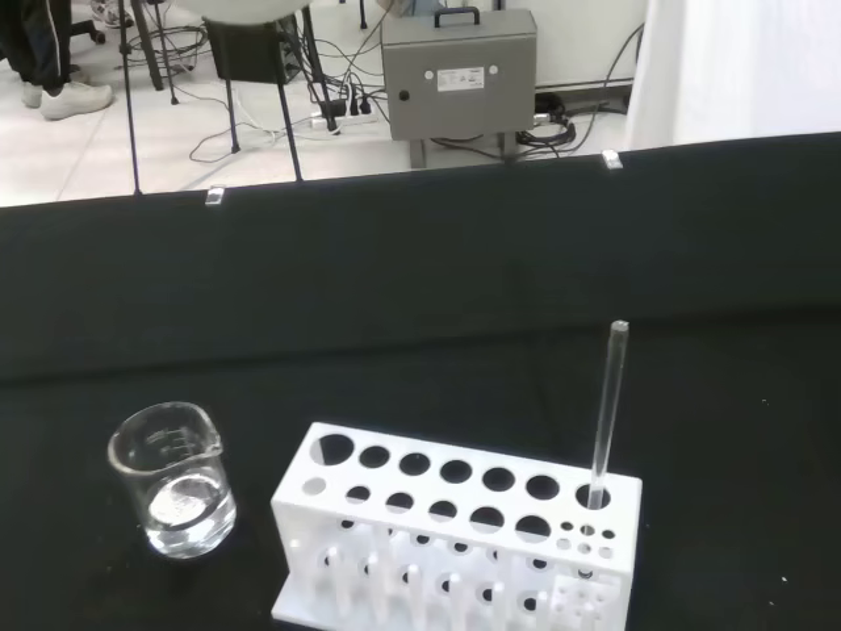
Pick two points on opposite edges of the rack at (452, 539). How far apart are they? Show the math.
Actual size ≈ 22.9 cm
Edges: (275, 518), (633, 577)
Size in pixels = √((633 - 275)² + (577 - 518)²) = 363 px
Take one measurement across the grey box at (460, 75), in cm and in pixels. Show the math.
Actual size ≈ 43.8 cm
Edges: (385, 81), (535, 71)
Size in pixels = √((535 - 385)² + (81 - 71)²) = 150 px
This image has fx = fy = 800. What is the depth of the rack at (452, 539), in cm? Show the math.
Depth = focal length × actual size / size in pixels = 800 × 22.9 / 363 = 50.5 cm
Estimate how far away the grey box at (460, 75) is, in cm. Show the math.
Depth = focal length × actual size / size in pixels = 800 × 43.8 / 150 = 233.6 cm
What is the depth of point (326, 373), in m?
0.739
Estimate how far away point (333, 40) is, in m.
2.952
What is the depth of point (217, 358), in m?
0.767
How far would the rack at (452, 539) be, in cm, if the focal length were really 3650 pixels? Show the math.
Depth = focal length × actual size / size in pixels = 3650 × 22.9 / 363 = 230.3 cm
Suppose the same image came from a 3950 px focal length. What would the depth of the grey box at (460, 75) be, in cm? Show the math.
Depth = focal length × actual size / size in pixels = 3950 × 43.8 / 150 = 1153.4 cm
